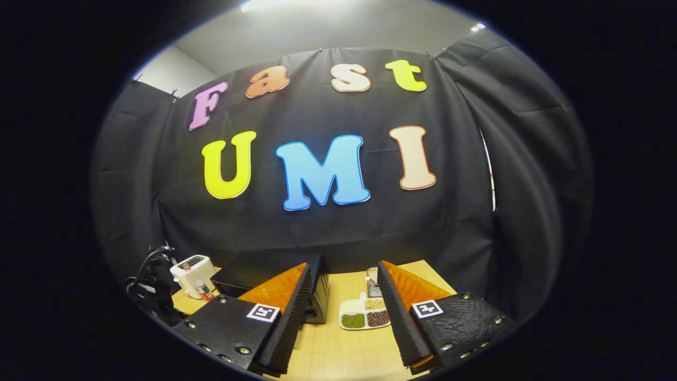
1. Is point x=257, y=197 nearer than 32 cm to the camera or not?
No.
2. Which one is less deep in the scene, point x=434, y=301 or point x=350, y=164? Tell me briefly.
That's point x=434, y=301.
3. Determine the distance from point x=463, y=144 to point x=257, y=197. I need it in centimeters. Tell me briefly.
Around 100.7 cm, point to point.
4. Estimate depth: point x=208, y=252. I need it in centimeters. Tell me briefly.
It's 66.5 cm away.
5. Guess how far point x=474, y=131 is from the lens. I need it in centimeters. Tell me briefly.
Maybe 63.0 cm.
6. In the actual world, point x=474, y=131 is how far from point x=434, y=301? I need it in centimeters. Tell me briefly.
My estimate is 96.9 cm.
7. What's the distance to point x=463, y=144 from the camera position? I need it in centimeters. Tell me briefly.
65.1 cm from the camera.
